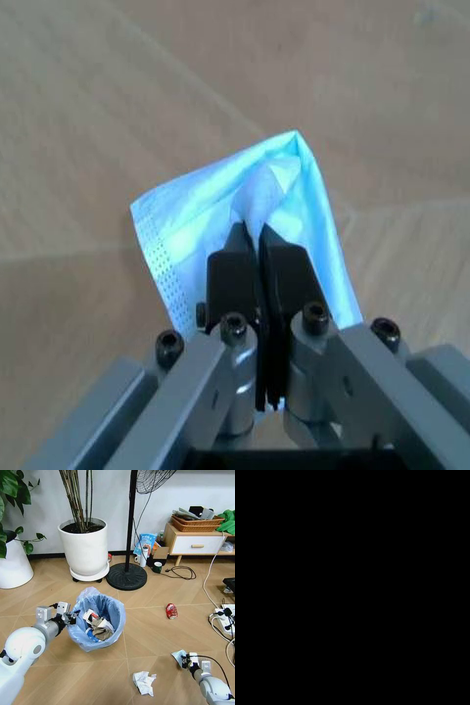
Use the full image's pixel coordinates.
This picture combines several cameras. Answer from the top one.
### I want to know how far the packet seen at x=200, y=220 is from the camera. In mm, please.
About 152 mm.

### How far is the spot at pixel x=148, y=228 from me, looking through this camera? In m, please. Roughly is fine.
Around 0.15 m.

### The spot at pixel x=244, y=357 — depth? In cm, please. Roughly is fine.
It's 9 cm away.

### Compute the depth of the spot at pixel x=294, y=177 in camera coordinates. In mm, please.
159 mm from the camera.

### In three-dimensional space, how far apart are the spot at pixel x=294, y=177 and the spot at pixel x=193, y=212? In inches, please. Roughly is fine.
Somewhere around 2 in.

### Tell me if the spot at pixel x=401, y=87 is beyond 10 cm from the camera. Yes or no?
Yes.

